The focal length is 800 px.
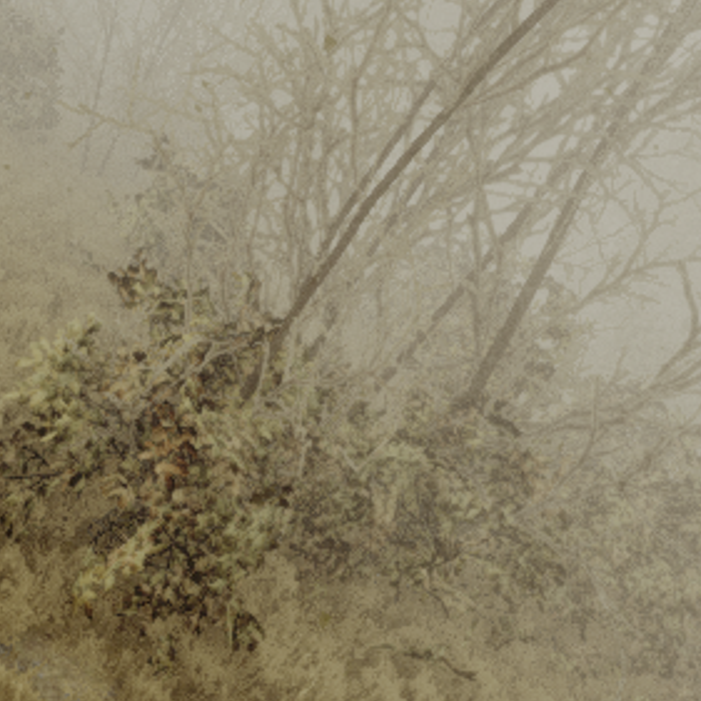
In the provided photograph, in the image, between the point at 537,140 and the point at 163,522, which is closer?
the point at 163,522

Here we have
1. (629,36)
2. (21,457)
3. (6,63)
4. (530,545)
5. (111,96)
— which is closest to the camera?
(21,457)

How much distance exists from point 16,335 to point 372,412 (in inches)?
176

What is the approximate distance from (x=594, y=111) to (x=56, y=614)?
6.65m

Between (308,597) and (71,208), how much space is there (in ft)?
33.2

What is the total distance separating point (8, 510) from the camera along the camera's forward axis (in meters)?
6.47

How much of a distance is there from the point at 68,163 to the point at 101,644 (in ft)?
49.8

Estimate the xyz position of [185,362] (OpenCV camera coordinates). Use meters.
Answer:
(-1.31, 0.08, 6.19)

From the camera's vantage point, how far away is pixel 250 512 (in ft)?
20.5

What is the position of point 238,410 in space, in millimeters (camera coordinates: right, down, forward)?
(-957, 466, 6603)

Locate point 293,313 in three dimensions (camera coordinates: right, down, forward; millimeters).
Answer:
(-474, -313, 6185)

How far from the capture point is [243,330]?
6699 mm

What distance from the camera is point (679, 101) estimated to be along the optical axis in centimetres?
793

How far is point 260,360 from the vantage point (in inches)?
253

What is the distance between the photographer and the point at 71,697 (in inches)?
216

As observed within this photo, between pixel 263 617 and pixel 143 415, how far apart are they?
92.8 inches

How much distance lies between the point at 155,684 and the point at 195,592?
2.23 feet

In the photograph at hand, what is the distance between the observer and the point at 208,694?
6363 mm

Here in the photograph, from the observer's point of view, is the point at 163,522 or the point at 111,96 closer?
the point at 163,522

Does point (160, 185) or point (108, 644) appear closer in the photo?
point (108, 644)

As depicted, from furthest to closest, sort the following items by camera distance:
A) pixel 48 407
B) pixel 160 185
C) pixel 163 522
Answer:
pixel 160 185, pixel 48 407, pixel 163 522

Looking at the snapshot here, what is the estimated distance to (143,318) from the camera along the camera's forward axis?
5.88m

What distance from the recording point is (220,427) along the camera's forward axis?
6.00 meters
